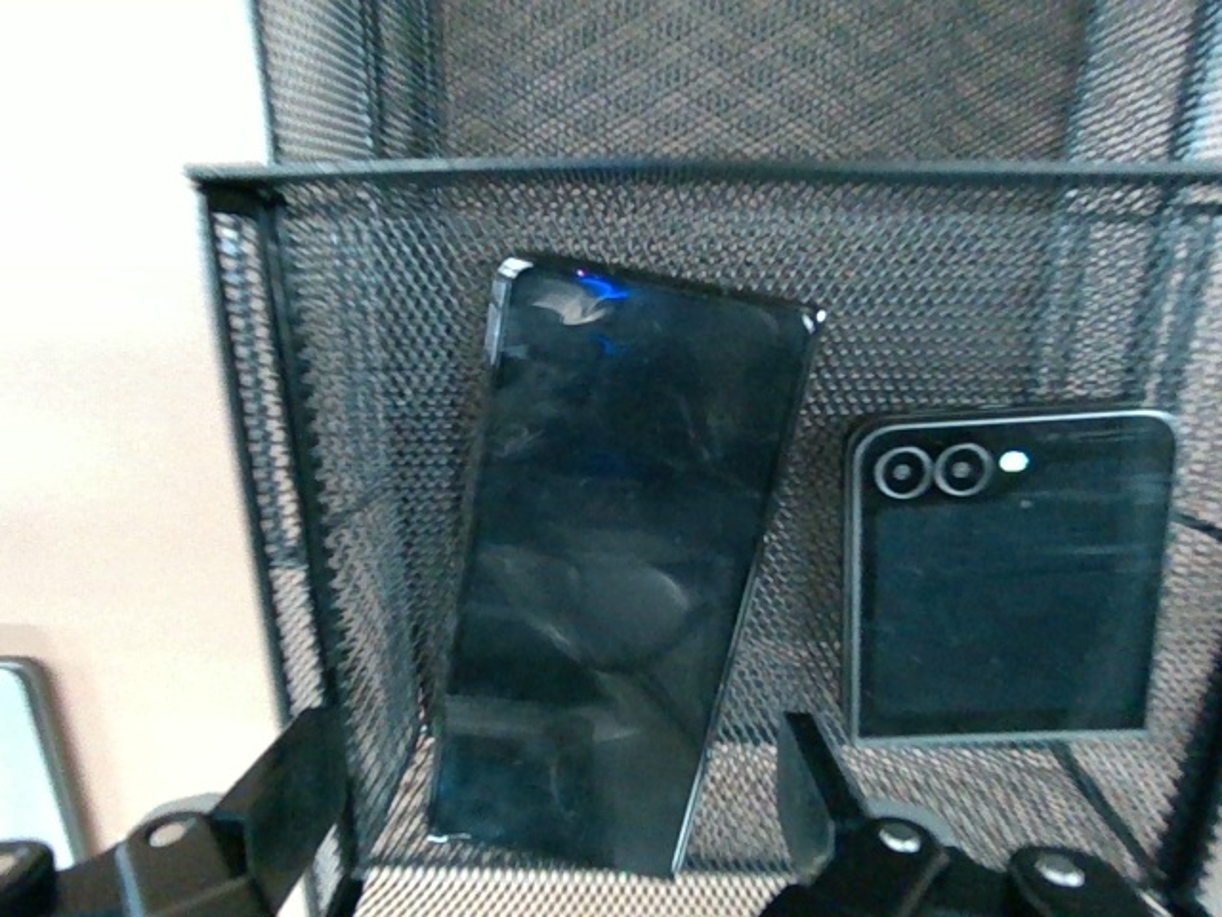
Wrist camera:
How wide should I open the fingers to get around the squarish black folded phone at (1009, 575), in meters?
The squarish black folded phone at (1009, 575): about 0.072 m.

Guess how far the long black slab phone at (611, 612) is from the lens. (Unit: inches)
That's 7.1 in.

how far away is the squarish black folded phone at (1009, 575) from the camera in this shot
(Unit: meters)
About 0.171 m from the camera.

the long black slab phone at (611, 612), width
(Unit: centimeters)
Something like 6.8 cm.

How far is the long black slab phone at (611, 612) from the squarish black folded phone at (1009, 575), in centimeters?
Somewhere around 9.4 cm.

